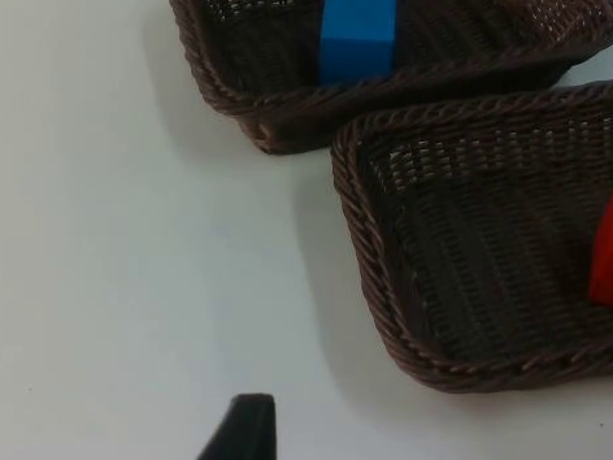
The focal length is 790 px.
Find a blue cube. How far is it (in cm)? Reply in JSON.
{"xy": [359, 17], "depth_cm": 53.9}
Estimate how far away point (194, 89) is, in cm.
59.9
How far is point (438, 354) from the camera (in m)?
0.379
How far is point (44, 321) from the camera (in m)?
0.466
